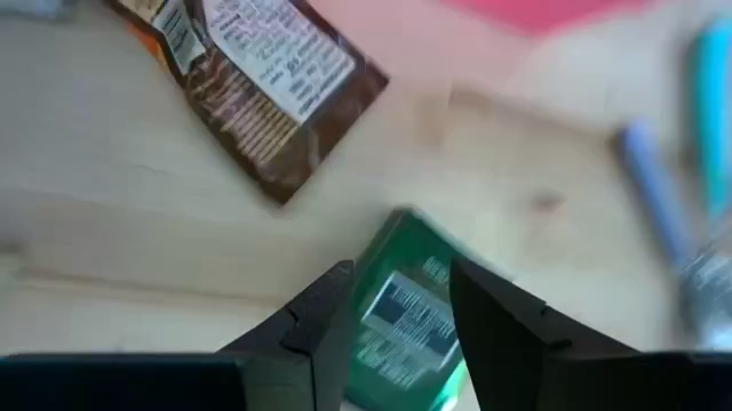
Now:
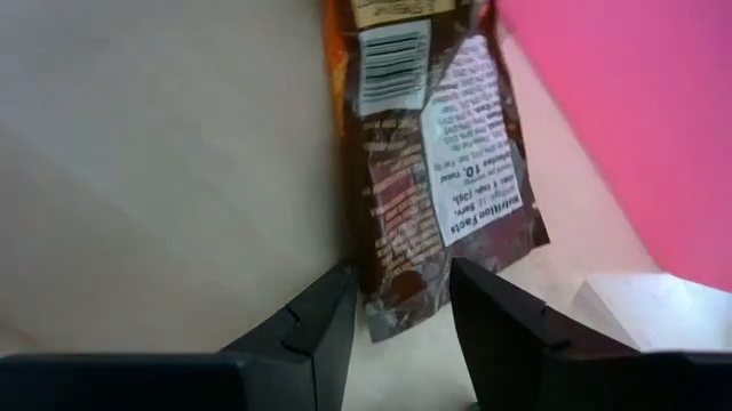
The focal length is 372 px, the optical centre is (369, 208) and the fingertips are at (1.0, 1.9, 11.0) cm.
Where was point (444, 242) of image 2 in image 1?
[298, 123]
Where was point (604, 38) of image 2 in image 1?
out of view
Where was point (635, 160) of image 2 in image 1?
out of view
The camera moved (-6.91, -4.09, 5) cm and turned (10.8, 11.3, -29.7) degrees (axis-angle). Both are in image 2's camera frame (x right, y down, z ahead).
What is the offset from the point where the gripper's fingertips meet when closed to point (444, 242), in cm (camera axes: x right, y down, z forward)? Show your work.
Match in image 1: (298, 123)
Lens distortion: small
With the camera's turn undone = (298, 123) rotated by (-10.8, -11.3, 29.7) degrees = (261, 147)
Parallax in x = 261 - 444 = -183 px
Pixels from centre = 261 - 369 = -108 px
Depth = (focal length · move right - pixels from centre · move ahead) / parallax = (372 · (-6.91) - (-108) · 5) / (-183) = (-2570.52 - (-540)) / (-183) = -2030.52 / (-183) = 11.1 cm
Right of the camera = (x - centre x) · depth / focal length = (444 - 369) · 11.1 / 372 = 2.2 cm
Down from the camera = (y - centre y) · depth / focal length = (242 - 208) · 11.1 / 372 = 1.0 cm
From the fingertips = (right, down, depth) - fingertips = (2.2, 1.0, 11.1) - (1.0, 1.9, 11.0) = (1.2, -0.9, 0.1) cm
Between the fingers? yes
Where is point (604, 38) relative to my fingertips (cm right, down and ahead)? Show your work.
Match in image 1: out of view, so can't triangulate
Estimated depth ≈ 11.7 cm
Right of the camera ≈ 7.5 cm
Down from the camera ≈ -5.5 cm
From the fingertips = (right, down, depth) - fingertips = (7.5, -5.5, 11.7) - (1.0, 1.9, 11.0) = (6.5, -7.4, 0.7) cm
Between the fingers? no
